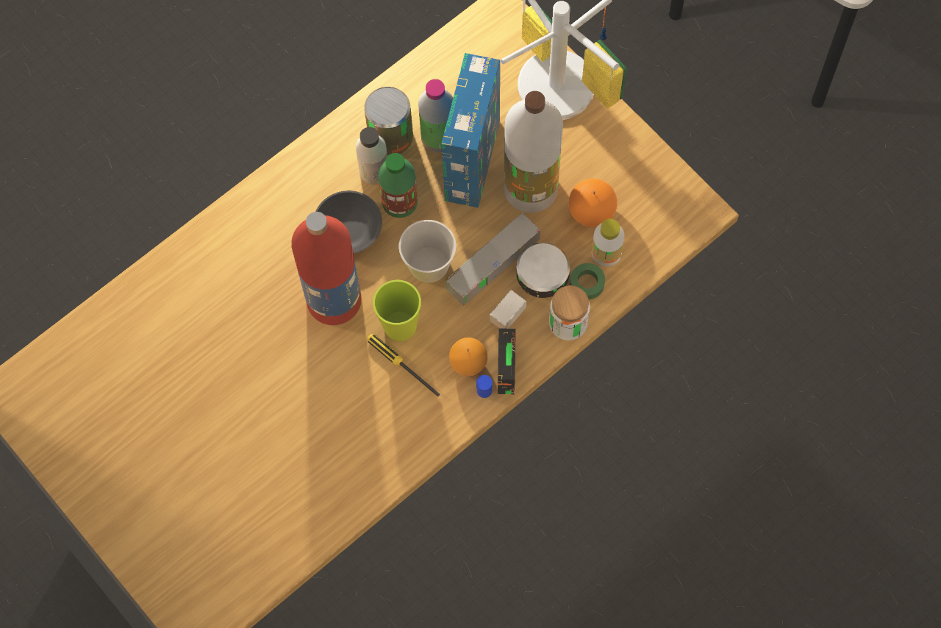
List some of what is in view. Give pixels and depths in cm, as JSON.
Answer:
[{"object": "can", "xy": [542, 269], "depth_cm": 288.7}, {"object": "jar", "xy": [569, 312], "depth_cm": 279.7}]

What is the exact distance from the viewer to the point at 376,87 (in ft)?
9.99

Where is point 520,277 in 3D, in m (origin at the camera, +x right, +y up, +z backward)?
(0.079, 0.058, -2.886)

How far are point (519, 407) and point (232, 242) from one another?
1.04 meters

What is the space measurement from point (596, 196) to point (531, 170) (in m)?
0.14

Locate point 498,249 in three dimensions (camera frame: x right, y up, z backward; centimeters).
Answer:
(4.4, 10.2, -289.7)

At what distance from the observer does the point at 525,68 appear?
3.04 metres

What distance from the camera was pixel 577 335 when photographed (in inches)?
112.75

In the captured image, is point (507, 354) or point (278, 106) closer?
point (507, 354)

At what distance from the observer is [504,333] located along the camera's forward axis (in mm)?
2811

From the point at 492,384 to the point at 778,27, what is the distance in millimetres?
1648

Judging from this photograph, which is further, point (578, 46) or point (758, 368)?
point (578, 46)

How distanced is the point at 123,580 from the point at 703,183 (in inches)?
43.92

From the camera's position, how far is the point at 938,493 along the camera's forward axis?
12.264 ft

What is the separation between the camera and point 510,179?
287.8 centimetres

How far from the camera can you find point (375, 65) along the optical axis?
13.466 ft

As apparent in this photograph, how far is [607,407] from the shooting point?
12.509ft

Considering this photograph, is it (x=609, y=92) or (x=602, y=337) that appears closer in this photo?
(x=609, y=92)
